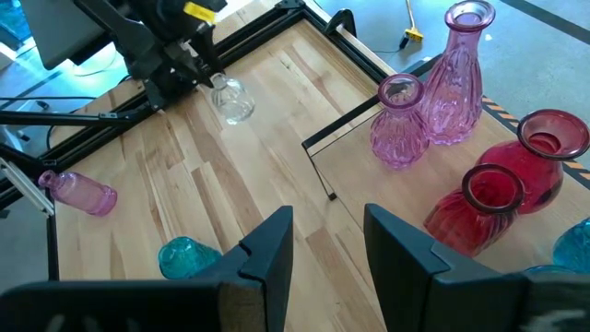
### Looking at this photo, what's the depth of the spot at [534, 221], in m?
around 0.280 m

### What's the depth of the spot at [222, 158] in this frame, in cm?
around 60.3 cm

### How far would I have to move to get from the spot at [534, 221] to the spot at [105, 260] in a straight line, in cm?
around 66.9 cm

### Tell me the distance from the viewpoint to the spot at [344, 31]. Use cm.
around 66.2 cm

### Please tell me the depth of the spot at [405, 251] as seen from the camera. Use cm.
around 7.1 cm

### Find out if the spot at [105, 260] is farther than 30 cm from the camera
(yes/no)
yes

